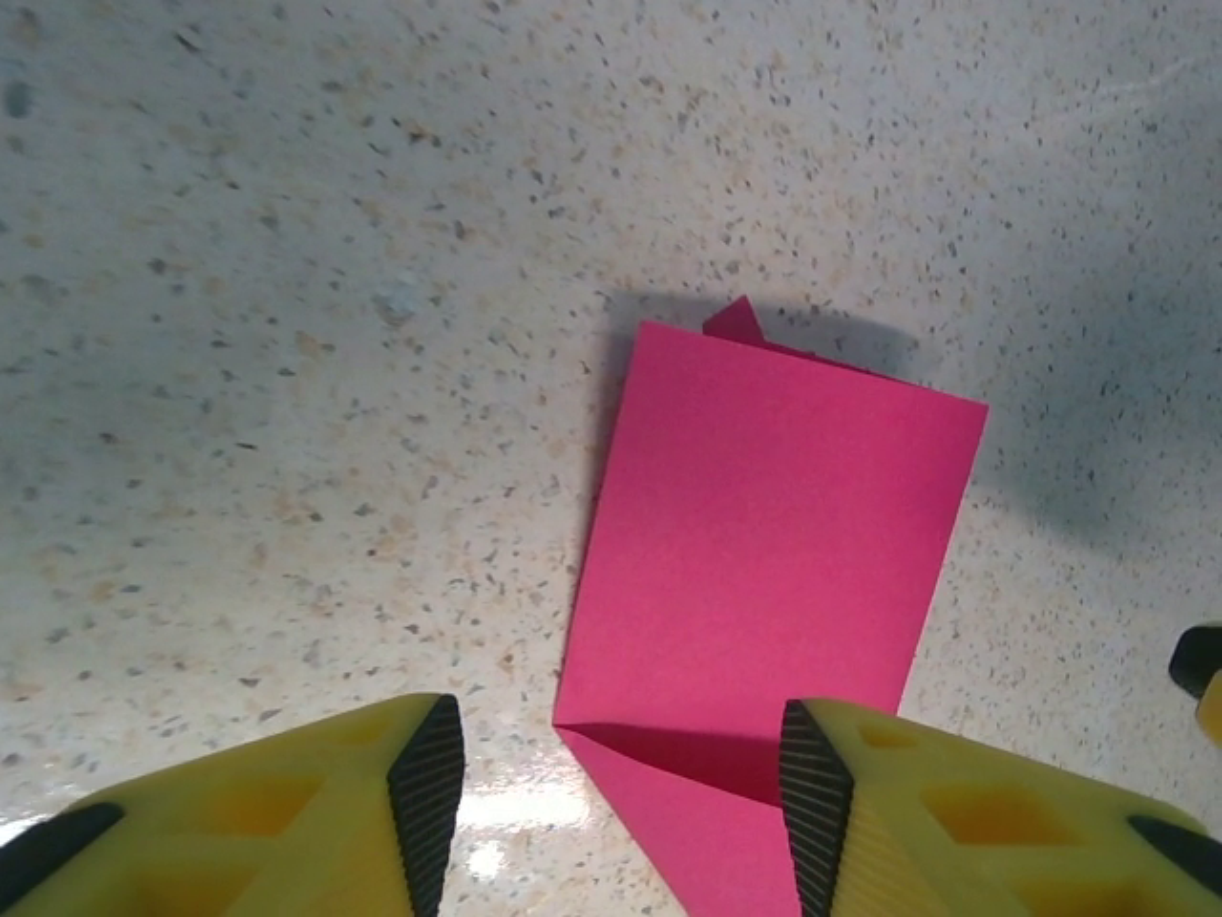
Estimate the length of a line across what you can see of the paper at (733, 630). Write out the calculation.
True size: about 13.2 cm
Opposite edges: (660, 872), (817, 359)
Size in the image = sqrt((817 - 660)^2 + (872 - 359)^2) = 536 px
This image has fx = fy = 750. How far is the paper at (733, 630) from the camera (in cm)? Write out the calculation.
Depth = focal length * true size / size in the image = 750 * 13.2 / 536 = 18.5 cm
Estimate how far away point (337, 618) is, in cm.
14.5
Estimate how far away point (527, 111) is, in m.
0.154
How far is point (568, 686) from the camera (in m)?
0.170
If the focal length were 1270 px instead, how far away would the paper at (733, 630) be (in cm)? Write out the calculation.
Depth = focal length * true size / size in the image = 1270 * 13.2 / 536 = 31.3 cm
